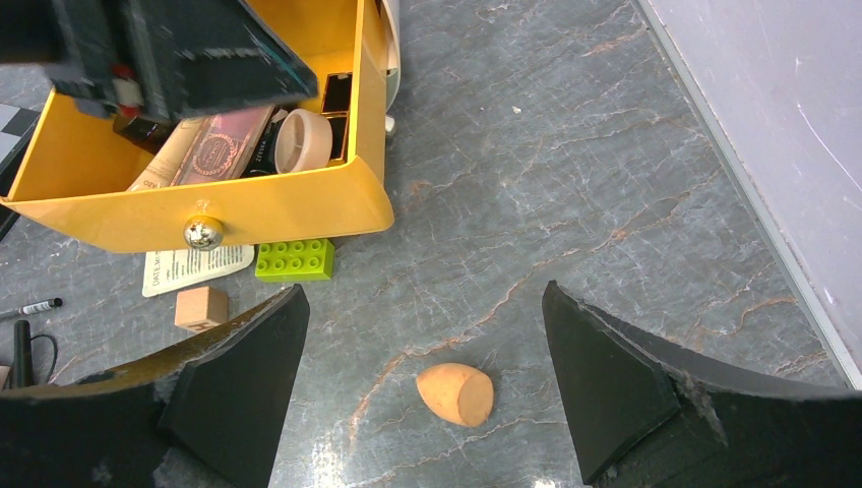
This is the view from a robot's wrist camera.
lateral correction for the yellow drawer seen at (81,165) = left 23.9 centimeters
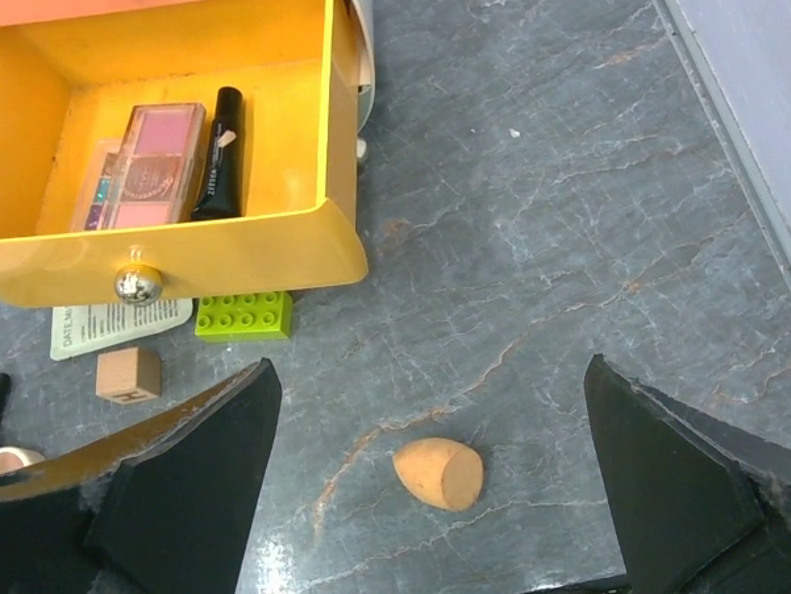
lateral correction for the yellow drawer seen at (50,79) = left 25.0 centimeters
